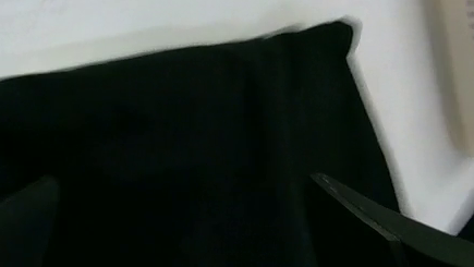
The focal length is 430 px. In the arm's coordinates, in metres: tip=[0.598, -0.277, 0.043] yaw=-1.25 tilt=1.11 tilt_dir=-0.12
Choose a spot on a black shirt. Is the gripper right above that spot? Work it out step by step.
Black shirt: pixel (136, 153)
Spot straight below the gripper: (139, 181)
Gap right in the image ≈ -0.001 m
Gap up in the image ≈ 0.011 m
Image right, in the arm's axes = (cos(yaw), sin(yaw)) = (cos(-1.25), sin(-1.25)) = (0.315, -0.949)
Image up, in the arm's axes = (-sin(yaw), cos(yaw)) = (0.949, 0.315)
Move = gap right × image right + gap up × image up = -0.001 × (0.315, -0.949) + 0.011 × (0.949, 0.315) = (0.010, 0.004) m
Goal = tip + move = (0.598, -0.277) + (0.010, 0.004) = (0.608, -0.273) m
Length of the move = √(0.010² + 0.004²) = 0.011 m
Lined up (within 0.02 m)? 0.011 < 0.02, so yes
